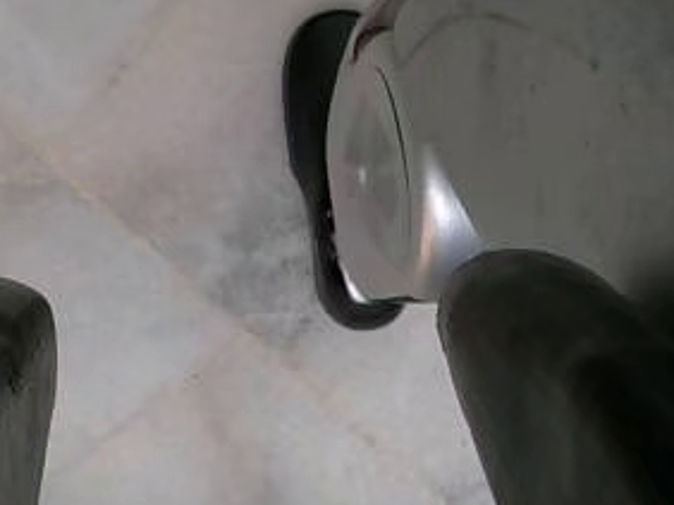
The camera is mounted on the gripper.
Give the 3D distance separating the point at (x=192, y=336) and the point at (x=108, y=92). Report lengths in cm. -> A straight line from the point at (x=192, y=336) to the point at (x=108, y=92) would be 16.5 cm long.
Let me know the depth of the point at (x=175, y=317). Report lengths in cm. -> The distance between the lens and the point at (x=175, y=317) is 61.8 cm.
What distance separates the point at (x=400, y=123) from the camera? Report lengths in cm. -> From where the picture was taken, the point at (x=400, y=123) is about 25.3 cm away.
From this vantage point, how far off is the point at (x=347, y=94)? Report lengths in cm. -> The depth of the point at (x=347, y=94) is 34.2 cm.
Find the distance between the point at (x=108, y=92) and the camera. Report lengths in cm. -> The depth of the point at (x=108, y=92) is 58.1 cm.
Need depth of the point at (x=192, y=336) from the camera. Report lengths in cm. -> From where the picture was taken, the point at (x=192, y=336) is about 62.2 cm away.
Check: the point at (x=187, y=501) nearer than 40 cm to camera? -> no
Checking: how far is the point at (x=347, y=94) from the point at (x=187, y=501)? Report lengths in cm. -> A string stretched from the point at (x=347, y=94) to the point at (x=187, y=501) would measure 39.4 cm.
